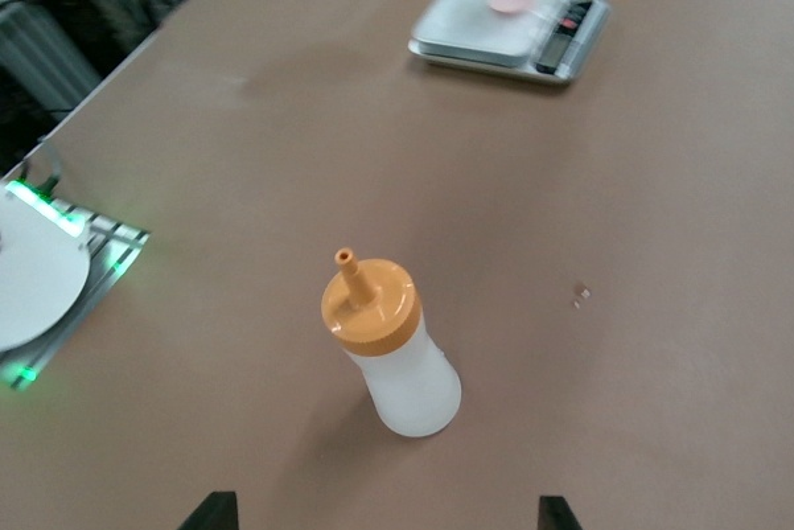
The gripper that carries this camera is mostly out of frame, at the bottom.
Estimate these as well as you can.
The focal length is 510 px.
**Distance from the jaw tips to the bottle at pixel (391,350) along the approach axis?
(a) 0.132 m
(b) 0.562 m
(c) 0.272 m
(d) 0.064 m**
a

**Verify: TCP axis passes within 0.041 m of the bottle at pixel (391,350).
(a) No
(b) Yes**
b

